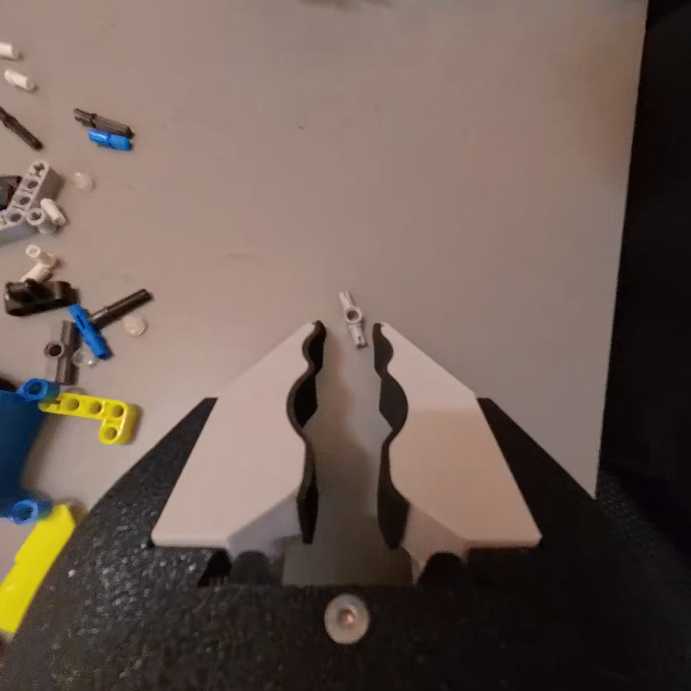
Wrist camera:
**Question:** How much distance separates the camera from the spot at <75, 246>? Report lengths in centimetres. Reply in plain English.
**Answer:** Seen from the camera, the spot at <75, 246> lies at a depth of 16.0 cm.

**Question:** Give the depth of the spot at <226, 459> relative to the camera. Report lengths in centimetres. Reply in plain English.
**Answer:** The spot at <226, 459> has a depth from the camera of 7.7 cm.

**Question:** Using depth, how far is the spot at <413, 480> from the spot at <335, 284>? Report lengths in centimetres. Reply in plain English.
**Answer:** The distance of the spot at <413, 480> from the spot at <335, 284> is about 10.6 cm.

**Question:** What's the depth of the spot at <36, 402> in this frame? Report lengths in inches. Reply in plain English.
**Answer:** The spot at <36, 402> sits 5.1 in from the camera.

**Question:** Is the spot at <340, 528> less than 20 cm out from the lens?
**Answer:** yes

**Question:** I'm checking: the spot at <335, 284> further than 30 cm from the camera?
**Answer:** no

